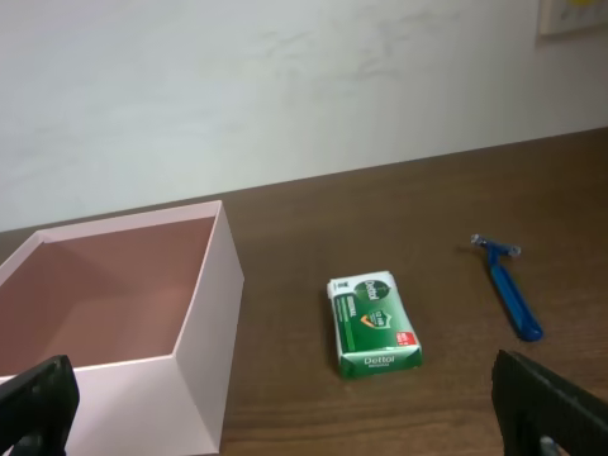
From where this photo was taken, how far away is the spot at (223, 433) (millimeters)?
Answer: About 273mm from the camera.
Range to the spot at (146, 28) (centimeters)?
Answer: 52.1cm from the camera.
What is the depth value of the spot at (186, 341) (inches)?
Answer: I'd estimate 9.1in.
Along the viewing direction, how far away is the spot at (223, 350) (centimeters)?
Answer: Around 30.5cm.
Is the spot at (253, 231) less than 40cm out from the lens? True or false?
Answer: False
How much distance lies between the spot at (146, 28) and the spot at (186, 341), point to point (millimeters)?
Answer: Best guess: 458mm.
